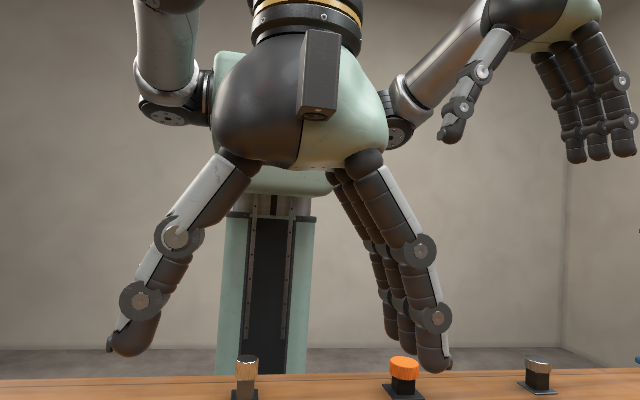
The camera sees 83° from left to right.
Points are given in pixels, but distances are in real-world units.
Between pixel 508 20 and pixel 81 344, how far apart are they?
9.121 feet

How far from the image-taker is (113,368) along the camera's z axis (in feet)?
6.708

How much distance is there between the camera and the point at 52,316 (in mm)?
2248

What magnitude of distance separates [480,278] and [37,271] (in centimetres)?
305.2

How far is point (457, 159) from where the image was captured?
9.234ft

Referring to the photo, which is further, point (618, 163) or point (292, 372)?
point (618, 163)

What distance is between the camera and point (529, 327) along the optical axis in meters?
2.899

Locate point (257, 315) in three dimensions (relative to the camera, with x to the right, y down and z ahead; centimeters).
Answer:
(-15.5, 28.7, 90.2)

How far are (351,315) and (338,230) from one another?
620 millimetres

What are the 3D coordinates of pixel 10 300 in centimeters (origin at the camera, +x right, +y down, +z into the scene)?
(-188.0, 61.1, 220.6)

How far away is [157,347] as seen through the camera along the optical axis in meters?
2.360

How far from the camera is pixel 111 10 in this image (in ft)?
7.741

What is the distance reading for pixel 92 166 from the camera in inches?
91.08

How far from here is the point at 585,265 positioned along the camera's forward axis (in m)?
2.783

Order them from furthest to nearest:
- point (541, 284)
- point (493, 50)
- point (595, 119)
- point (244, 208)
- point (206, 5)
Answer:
point (541, 284) > point (206, 5) > point (244, 208) > point (595, 119) > point (493, 50)

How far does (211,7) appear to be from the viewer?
97.76 inches

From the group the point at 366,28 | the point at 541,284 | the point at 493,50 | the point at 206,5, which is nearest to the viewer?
the point at 493,50

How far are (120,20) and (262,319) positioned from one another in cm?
237.5

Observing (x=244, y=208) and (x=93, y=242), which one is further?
(x=93, y=242)

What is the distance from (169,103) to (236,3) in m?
2.213

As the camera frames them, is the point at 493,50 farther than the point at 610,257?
No

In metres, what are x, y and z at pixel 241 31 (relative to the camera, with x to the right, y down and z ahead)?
(-0.544, -1.169, 2.518)

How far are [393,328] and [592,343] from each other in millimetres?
3299
